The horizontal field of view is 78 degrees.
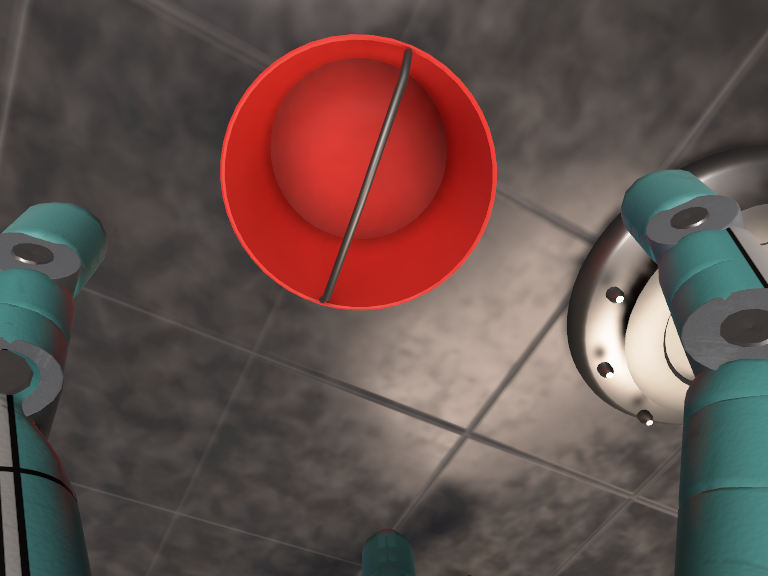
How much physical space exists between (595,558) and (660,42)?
751 mm

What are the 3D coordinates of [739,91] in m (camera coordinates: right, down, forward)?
(0.349, -0.193, 0.463)

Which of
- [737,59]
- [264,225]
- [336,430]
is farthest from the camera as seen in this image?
[336,430]

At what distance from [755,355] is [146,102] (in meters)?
0.498

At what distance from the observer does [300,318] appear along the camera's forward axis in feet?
1.794

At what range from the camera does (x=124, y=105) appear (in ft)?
1.441

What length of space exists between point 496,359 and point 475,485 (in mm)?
218

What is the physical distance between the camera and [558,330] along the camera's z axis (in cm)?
57.3

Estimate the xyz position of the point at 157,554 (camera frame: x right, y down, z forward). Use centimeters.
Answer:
(-34.0, 40.0, 70.9)

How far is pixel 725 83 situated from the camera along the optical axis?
45.9 cm

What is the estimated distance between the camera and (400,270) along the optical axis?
0.428 meters

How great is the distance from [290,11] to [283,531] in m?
0.673

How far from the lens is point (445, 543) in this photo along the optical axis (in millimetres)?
733

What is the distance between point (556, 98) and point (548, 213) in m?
0.115

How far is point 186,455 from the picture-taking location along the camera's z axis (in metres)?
0.628

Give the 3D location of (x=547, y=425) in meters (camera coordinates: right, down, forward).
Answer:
(0.221, 0.186, 0.638)

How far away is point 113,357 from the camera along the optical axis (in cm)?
55.7

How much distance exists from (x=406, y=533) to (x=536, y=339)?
0.374 m

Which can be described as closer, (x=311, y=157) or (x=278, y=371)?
(x=311, y=157)

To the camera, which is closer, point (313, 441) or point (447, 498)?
point (313, 441)

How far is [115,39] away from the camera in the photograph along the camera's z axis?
1.365ft

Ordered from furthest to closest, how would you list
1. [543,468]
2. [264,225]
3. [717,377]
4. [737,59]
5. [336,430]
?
[543,468], [336,430], [737,59], [264,225], [717,377]
